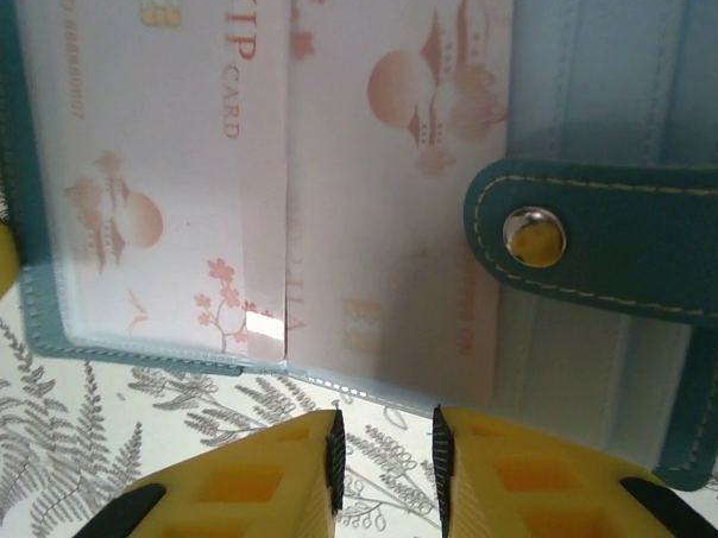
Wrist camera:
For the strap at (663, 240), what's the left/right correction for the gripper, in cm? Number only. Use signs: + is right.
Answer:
3.7
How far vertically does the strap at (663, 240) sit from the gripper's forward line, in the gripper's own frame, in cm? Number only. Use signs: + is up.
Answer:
4.6
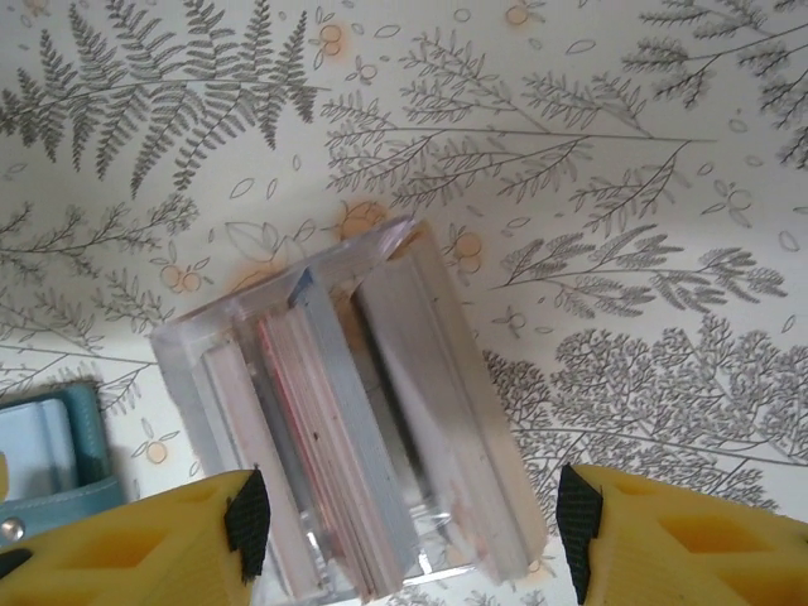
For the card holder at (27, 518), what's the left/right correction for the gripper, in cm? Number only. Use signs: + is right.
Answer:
-15.6
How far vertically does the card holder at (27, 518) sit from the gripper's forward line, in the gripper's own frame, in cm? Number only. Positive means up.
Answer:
-9.3
